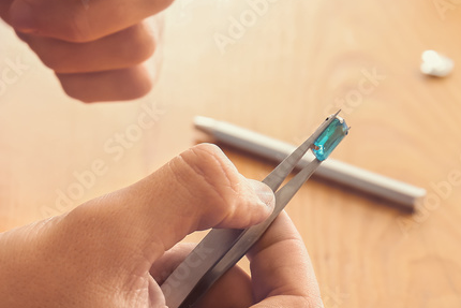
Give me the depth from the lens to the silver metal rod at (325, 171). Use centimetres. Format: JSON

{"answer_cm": 70.7}

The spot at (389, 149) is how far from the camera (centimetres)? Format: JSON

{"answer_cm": 73.0}

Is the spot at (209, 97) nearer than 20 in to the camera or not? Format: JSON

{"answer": false}

